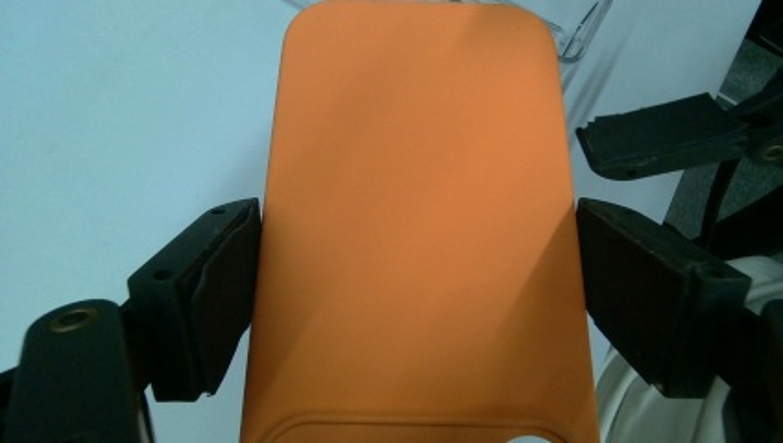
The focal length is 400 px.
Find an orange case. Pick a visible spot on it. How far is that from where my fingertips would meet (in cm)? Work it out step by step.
Where the fingertips would meet: at (427, 228), depth ≈ 11.2 cm
Orange case: at (420, 346), depth ≈ 8.0 cm
Forward = object depth − fingertip depth = 8.0 − 11.2 = -3.2 cm
Right of the fingertips ≈ -0.4 cm
Down from the fingertips ≈ 2.3 cm
Total distance = √(forward² + right² + down²) = √((-3.2)² + (-0.4)² + 2.3²) = 4.0 cm
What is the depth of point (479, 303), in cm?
8.2
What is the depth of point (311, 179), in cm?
8.9
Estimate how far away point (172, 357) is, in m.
0.065
